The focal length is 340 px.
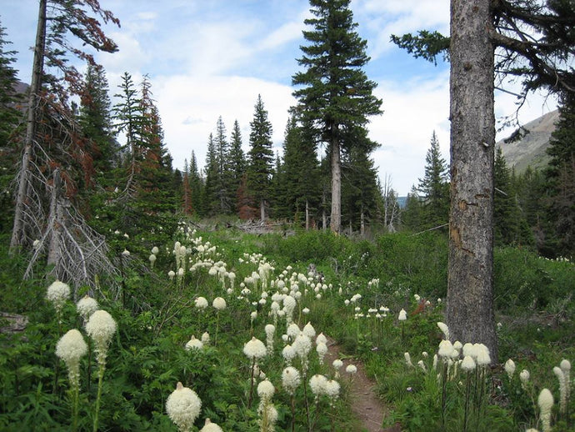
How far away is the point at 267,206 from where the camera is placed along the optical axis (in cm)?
4109

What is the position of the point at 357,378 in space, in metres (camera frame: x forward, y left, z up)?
(4.59, -0.95, -2.19)

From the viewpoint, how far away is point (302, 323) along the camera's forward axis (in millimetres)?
5934

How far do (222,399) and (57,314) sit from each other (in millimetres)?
1415

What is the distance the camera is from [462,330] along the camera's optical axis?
14.8 feet

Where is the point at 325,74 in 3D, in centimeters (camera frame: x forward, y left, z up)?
(1722, -192, 717)

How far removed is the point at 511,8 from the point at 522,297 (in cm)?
612

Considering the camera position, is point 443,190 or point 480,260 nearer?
point 480,260

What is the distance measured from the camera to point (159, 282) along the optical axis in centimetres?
553

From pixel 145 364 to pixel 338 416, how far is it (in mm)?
2123

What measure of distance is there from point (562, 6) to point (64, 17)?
314 inches

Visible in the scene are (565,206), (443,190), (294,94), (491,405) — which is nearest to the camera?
(491,405)

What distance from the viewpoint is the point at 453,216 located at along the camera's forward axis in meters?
4.71

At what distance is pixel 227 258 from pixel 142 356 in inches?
272

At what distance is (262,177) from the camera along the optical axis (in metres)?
38.2

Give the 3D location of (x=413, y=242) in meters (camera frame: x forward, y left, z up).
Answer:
(10.98, -4.09, -0.85)

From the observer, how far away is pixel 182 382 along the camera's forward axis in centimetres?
268

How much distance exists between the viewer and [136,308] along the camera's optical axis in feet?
13.6

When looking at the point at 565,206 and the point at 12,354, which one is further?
the point at 565,206

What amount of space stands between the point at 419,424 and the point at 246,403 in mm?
1556

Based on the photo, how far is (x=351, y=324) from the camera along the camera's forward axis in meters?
5.67

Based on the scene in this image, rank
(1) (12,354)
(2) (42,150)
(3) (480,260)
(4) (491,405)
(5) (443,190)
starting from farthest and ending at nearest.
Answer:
(5) (443,190)
(2) (42,150)
(3) (480,260)
(4) (491,405)
(1) (12,354)
